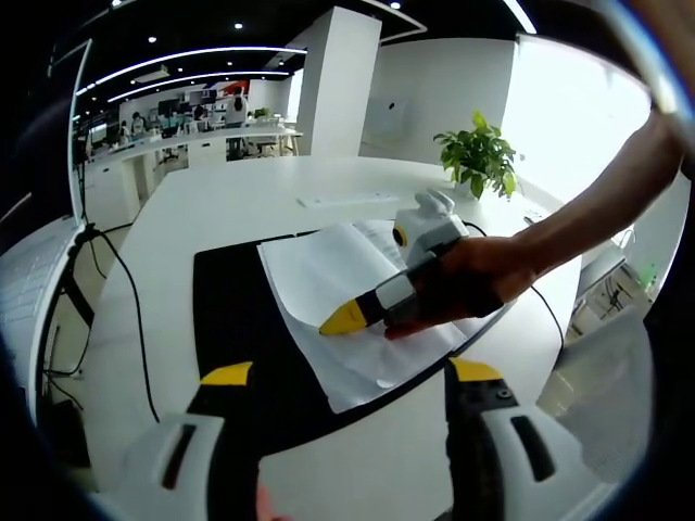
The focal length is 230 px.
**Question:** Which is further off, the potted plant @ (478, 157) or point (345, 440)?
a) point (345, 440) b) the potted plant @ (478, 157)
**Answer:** b

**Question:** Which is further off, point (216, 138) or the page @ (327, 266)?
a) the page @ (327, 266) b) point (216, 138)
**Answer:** b

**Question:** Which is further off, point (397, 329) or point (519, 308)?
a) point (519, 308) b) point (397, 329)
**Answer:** a

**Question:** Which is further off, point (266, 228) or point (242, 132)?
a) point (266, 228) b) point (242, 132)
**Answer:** b

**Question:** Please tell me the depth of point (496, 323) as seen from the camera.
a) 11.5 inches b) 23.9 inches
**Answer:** a

